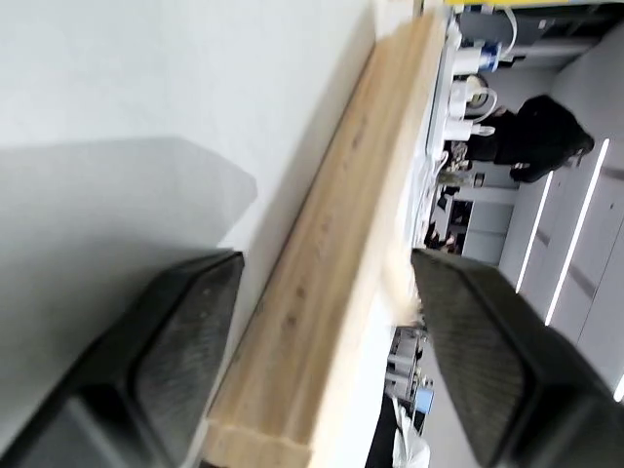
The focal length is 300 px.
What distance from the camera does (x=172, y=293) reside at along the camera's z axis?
0.204ft

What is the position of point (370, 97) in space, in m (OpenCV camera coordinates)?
(0.032, -0.090, 0.177)

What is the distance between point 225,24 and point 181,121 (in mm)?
31

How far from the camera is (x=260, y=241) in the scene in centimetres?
11.8

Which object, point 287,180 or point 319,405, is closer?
point 319,405

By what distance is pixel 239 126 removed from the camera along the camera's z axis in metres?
0.091

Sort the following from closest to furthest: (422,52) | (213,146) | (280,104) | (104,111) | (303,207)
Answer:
(104,111) → (213,146) → (280,104) → (303,207) → (422,52)

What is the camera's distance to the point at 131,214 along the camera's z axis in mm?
66

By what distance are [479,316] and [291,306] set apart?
7.2 cm

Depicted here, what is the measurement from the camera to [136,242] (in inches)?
2.66

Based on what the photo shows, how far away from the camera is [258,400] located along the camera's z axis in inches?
3.97

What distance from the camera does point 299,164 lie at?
14.0 cm

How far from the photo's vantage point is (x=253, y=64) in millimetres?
92

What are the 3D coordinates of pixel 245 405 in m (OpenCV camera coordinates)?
(-0.024, 0.053, 0.101)

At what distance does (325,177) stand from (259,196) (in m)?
0.053

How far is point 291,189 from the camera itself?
0.136 metres

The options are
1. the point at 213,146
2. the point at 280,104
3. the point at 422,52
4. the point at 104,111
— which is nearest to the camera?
the point at 104,111

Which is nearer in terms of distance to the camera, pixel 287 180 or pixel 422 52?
pixel 287 180

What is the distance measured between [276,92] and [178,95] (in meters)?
0.046

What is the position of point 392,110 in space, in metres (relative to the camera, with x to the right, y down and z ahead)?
(0.043, -0.077, 0.166)

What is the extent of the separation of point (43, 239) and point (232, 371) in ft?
0.237

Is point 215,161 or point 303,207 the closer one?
point 215,161

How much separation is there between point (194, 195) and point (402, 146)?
120 mm
